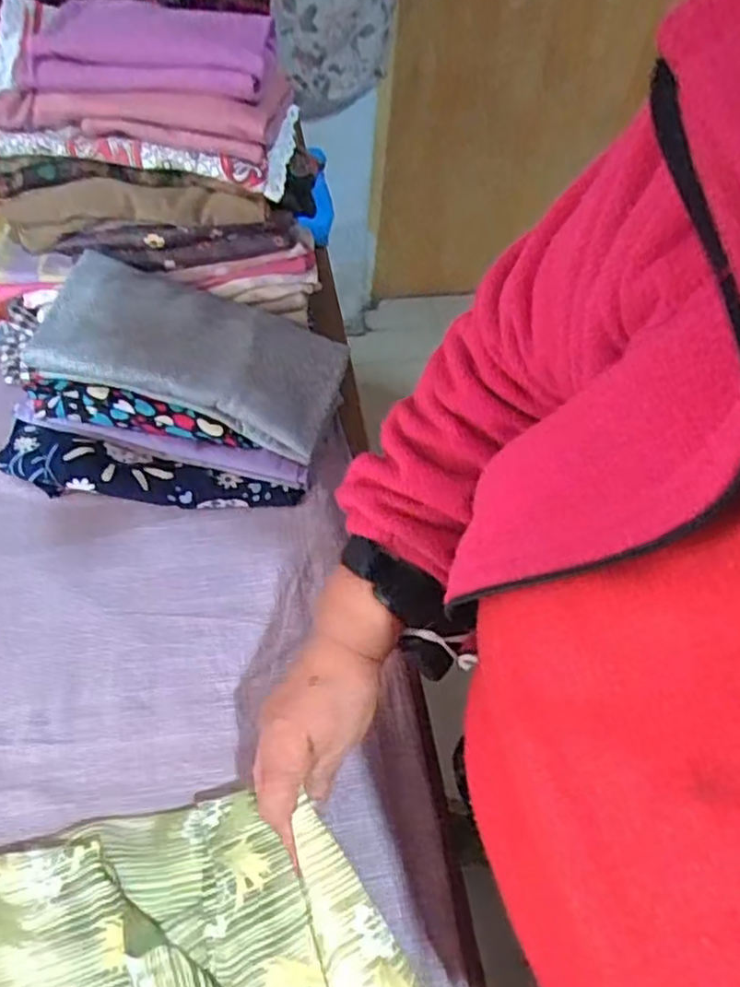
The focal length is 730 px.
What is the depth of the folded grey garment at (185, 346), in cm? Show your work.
Edges: (49, 307), (335, 407)
True size ≈ 31.5 cm
Size in pixels = √((335 - 49)² + (407 - 307)²) = 303 px
Distance from the camera = focal length × true size / size in pixels = 730 × 31.5 / 303 = 75.9 cm
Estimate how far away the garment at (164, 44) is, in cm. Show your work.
Edges: (25, 42), (273, 55)
True size ≈ 25.8 cm
Size in pixels = √((273 - 25)² + (55 - 42)²) = 248 px
Distance from the camera = focal length × true size / size in pixels = 730 × 25.8 / 248 = 75.9 cm
